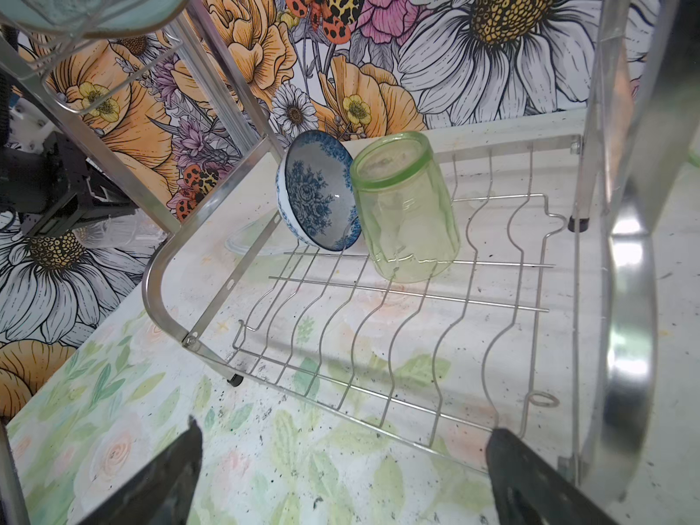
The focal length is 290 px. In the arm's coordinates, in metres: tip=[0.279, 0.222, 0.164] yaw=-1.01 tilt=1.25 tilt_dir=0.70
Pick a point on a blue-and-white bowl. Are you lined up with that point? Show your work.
Blue-and-white bowl: at (315, 200)
Going straight down, the gripper lands at: (431, 512)
Error right in the image ≈ -0.067 m
Error up in the image ≈ 0.281 m
Image right, in the arm's axes = (cos(yaw), sin(yaw)) = (cos(-1.01), sin(-1.01)) = (0.532, -0.847)
Image up, in the arm's axes = (-sin(yaw), cos(yaw)) = (0.847, 0.532)
Move = error right × image right + error up × image up = -0.067 × (0.532, -0.847) + 0.281 × (0.847, 0.532) = (0.202, 0.206) m
New position = tip + move = (0.279, 0.222) + (0.202, 0.206) = (0.481, 0.428) m
Distance to move = √(0.202² + 0.206²) = 0.289 m
Lined up (within 0.02 m)? 0.289 ≥ 0.02, so no
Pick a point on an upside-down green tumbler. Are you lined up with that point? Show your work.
Upside-down green tumbler: at (406, 209)
Going straight down, the gripper lands at: (431, 512)
Error right in the image ≈ 0.036 m, after correcting for the viewing angle (in raw pixels, the point is left of the landing spot)
Error up in the image ≈ 0.149 m
Image right, in the arm's axes = (cos(yaw), sin(yaw)) = (cos(-1.01), sin(-1.01)) = (0.532, -0.847)
Image up, in the arm's axes = (-sin(yaw), cos(yaw)) = (0.847, 0.532)
Move = error right × image right + error up × image up = 0.036 × (0.532, -0.847) + 0.149 × (0.847, 0.532) = (0.145, 0.049) m
New position = tip + move = (0.279, 0.222) + (0.145, 0.049) = (0.424, 0.271) m
Distance to move = √(0.145² + 0.049²) = 0.153 m
Lined up (within 0.02 m)? 0.153 ≥ 0.02, so no
